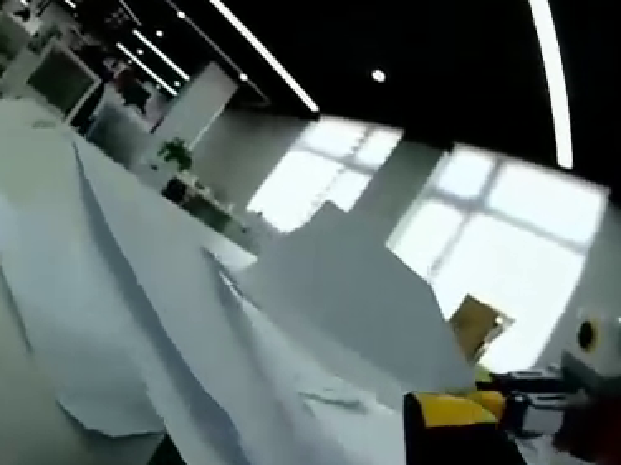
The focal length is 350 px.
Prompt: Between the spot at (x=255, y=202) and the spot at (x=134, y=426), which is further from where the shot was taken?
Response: spot at (x=255, y=202)

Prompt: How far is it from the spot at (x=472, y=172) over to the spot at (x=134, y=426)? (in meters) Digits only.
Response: 3.43

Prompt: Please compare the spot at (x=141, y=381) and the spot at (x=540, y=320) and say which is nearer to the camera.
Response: spot at (x=141, y=381)

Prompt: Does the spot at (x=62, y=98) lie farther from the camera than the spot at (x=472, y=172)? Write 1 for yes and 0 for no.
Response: 0

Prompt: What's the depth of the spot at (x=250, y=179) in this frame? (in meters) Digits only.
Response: 5.20

